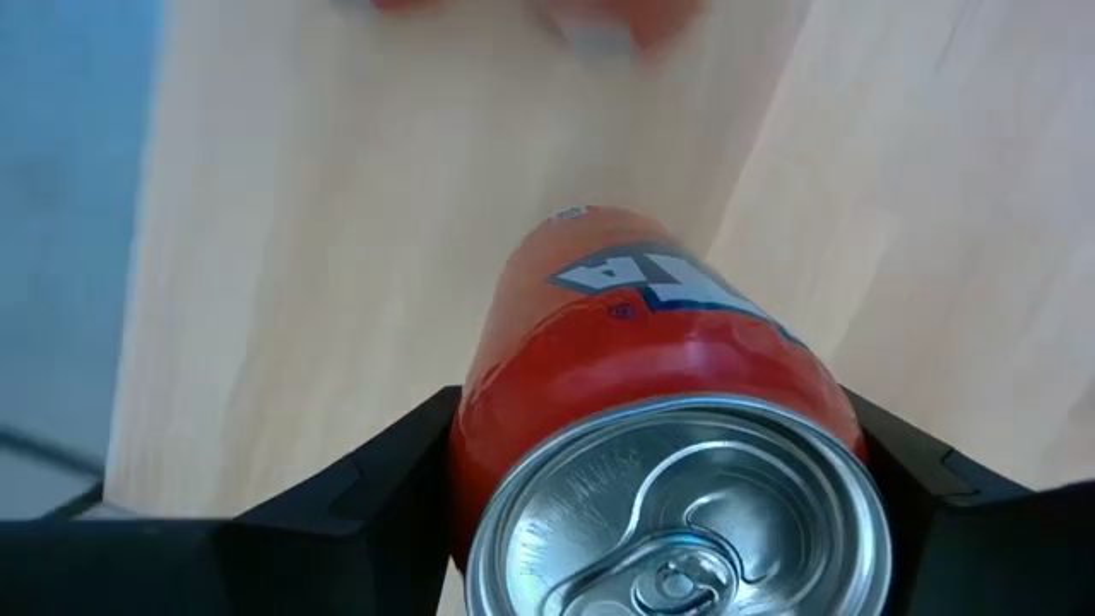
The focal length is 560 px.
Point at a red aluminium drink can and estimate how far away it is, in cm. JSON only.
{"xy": [621, 327], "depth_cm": 7.2}
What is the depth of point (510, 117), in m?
0.32
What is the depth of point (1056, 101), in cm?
28.5
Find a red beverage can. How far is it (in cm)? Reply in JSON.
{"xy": [637, 367], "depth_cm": 6.7}
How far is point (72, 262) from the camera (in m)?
1.18
